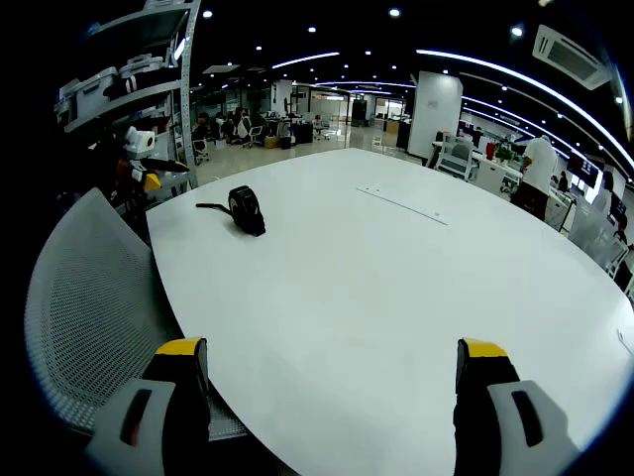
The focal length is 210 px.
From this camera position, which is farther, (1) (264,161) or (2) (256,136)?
(2) (256,136)

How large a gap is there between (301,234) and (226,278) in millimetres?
181

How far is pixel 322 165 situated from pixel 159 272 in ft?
2.51

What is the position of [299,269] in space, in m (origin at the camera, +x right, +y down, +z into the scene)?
(-0.044, 0.043, 0.353)

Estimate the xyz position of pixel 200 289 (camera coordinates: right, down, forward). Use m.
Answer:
(-0.207, 0.075, 0.299)

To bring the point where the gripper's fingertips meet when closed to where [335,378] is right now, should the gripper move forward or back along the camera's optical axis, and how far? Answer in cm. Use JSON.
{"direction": "forward", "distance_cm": 8.1}

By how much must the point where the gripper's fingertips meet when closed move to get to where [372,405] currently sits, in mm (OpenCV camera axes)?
(48, 116, 52)

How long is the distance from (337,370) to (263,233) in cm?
31.2

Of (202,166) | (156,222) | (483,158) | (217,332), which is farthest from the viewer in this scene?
(202,166)

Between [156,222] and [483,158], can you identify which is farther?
[483,158]

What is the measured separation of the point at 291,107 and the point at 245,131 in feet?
5.58

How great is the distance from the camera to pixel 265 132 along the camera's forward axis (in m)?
4.44

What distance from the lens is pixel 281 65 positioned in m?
4.60

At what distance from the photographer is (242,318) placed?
0.26 m

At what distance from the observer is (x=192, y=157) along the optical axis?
0.95 m

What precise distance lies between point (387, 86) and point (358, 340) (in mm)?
7142

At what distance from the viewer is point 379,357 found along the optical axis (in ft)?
0.75

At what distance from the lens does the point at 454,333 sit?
0.820ft

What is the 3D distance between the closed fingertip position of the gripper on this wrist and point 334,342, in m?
0.14

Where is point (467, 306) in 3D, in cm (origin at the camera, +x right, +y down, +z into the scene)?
(24.2, 10.8, 28.9)

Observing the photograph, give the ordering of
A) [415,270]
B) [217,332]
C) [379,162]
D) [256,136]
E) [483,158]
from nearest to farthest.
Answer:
[217,332], [415,270], [379,162], [483,158], [256,136]

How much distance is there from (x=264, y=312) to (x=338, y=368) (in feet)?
0.41

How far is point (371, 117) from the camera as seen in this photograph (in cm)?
567.5

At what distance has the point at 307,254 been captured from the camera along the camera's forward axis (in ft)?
1.27

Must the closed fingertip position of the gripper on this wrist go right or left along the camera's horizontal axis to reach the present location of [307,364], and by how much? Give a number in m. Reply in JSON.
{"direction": "left", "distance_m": 0.025}

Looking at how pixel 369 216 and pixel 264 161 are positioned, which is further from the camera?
pixel 264 161

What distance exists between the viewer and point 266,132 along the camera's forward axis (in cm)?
442.6
